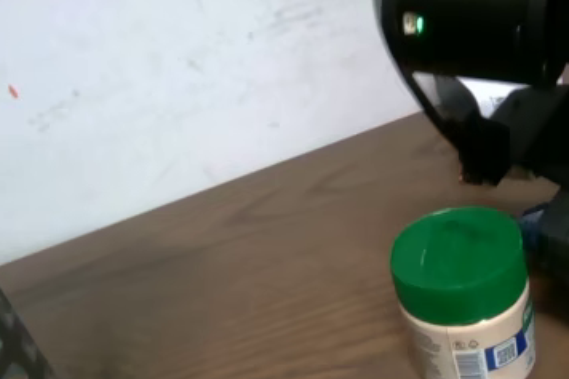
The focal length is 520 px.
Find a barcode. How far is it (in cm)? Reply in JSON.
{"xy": [472, 370], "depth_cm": 26.0}
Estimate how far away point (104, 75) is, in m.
0.521
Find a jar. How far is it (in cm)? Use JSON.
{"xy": [461, 282], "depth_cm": 23.6}
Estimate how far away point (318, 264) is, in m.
0.423
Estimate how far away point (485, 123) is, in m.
0.259
